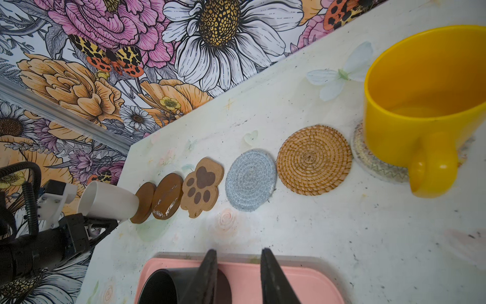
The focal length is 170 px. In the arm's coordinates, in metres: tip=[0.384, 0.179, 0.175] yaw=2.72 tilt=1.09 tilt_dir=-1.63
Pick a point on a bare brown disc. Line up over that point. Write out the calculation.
Bare brown disc: at (314, 158)
Going straight down, the gripper lands at: (310, 260)
Gap right in the picture ≈ 0.033 m
Gap up in the picture ≈ 0.124 m
Picture right, in the arm's axes = (cos(yaw), sin(yaw)) = (cos(2.72), sin(2.72)) = (-0.912, 0.409)
Picture up, in the arm's axes = (-sin(yaw), cos(yaw)) = (-0.409, -0.912)
Move = gap right × picture right + gap up × picture up = 0.033 × (-0.912, 0.409) + 0.124 × (-0.409, -0.912) = (-0.081, -0.100) m
Goal = tip + move = (0.384, 0.179) + (-0.081, -0.100) = (0.303, 0.079) m
Length of the move = √((-0.081)² + (-0.100)²) = 0.129 m
Already lined up (within 0.02 m)? 0.129 ≥ 0.02, so no
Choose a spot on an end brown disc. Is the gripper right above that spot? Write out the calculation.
End brown disc: at (166, 201)
Going straight down, the gripper lands at: (310, 260)
Gap right in the picture ≈ -0.311 m
Gap up in the picture ≈ 0.121 m
Picture right, in the arm's axes = (cos(yaw), sin(yaw)) = (cos(2.72), sin(2.72)) = (-0.912, 0.409)
Picture up, in the arm's axes = (-sin(yaw), cos(yaw)) = (-0.409, -0.912)
Move = gap right × picture right + gap up × picture up = -0.311 × (-0.912, 0.409) + 0.121 × (-0.409, -0.912) = (0.234, -0.238) m
Goal = tip + move = (0.384, 0.179) + (0.234, -0.238) = (0.618, -0.059) m
Length of the move = √(0.234² + (-0.238)²) = 0.334 m
Lined up (within 0.02 m)? 0.334 ≥ 0.02, so no
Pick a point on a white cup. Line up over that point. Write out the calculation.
White cup: at (105, 202)
Going straight down, the gripper lands at: (310, 260)
Gap right in the picture ≈ -0.373 m
Gap up in the picture ≈ 0.106 m
Picture right, in the arm's axes = (cos(yaw), sin(yaw)) = (cos(2.72), sin(2.72)) = (-0.912, 0.409)
Picture up, in the arm's axes = (-sin(yaw), cos(yaw)) = (-0.409, -0.912)
Move = gap right × picture right + gap up × picture up = -0.373 × (-0.912, 0.409) + 0.106 × (-0.409, -0.912) = (0.297, -0.249) m
Goal = tip + move = (0.384, 0.179) + (0.297, -0.249) = (0.681, -0.070) m
Length of the move = √(0.297² + (-0.249)²) = 0.388 m
Already lined up (within 0.02 m)? 0.388 ≥ 0.02, so no
